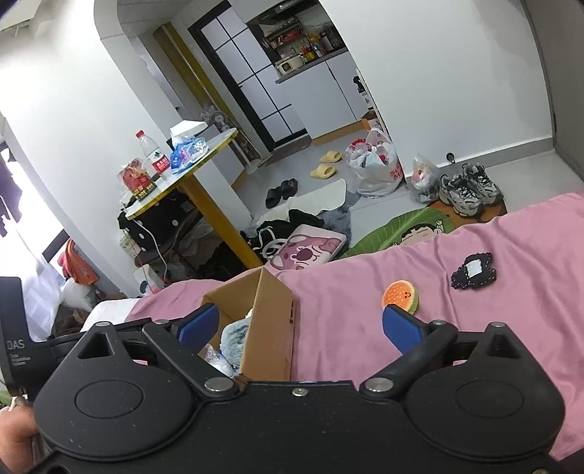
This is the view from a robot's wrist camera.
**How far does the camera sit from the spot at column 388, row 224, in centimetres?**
From the viewpoint of this photo, the spot at column 388, row 224 is 118 centimetres away.

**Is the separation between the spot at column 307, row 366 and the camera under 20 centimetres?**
No.

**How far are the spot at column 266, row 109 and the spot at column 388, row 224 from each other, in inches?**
The straight-line distance between the spot at column 266, row 109 and the spot at column 388, row 224 is 89 inches.

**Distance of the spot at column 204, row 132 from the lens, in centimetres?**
The range from the camera to the spot at column 204, row 132 is 249 centimetres.

